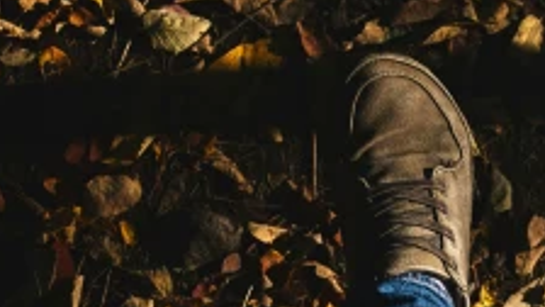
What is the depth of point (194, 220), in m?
2.12
